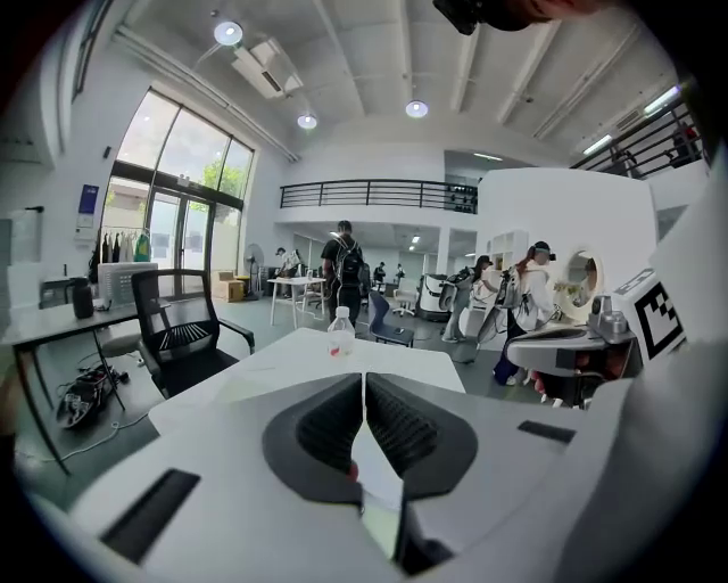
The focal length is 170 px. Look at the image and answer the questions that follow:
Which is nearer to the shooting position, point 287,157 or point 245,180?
point 245,180

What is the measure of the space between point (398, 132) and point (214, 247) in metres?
6.963

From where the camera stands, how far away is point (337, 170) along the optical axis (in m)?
5.295

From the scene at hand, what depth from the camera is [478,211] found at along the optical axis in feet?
13.686

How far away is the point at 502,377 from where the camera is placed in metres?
1.673

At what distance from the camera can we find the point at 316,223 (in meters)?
6.123

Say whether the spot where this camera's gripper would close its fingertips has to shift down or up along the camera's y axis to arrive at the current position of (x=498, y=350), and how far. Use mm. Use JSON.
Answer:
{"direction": "down", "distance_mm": 1072}

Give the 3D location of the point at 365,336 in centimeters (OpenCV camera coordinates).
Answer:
(4.5, 84.5, 290.1)

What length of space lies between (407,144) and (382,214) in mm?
2722

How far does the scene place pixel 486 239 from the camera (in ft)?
12.095

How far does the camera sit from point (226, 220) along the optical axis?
169.53 inches

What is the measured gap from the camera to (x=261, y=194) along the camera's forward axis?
195.12 inches

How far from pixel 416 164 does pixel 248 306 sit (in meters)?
6.423

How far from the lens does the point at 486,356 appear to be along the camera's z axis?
2386mm

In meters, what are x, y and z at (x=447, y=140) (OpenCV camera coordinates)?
(2.810, -4.888, 4.361)

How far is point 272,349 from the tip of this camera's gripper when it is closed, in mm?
656

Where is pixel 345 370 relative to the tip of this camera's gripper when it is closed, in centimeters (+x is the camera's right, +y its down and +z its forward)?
(-6.9, 23.4, 44.9)

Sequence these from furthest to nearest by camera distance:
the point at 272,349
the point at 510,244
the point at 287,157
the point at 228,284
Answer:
1. the point at 287,157
2. the point at 228,284
3. the point at 510,244
4. the point at 272,349

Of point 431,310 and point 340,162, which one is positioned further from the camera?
point 340,162

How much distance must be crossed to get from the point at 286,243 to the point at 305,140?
4256 millimetres

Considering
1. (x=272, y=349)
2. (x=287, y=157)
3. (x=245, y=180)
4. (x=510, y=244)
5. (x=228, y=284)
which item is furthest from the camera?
(x=287, y=157)

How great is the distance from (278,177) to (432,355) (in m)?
7.423

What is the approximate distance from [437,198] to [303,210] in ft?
14.779

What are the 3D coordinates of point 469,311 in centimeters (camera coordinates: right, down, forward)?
(197.0, 44.6, 289.4)

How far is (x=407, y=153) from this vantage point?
4.726m

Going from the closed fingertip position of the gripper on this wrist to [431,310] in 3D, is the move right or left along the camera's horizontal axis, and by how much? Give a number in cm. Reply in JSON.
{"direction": "right", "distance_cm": 169.5}

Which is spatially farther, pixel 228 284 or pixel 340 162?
pixel 340 162
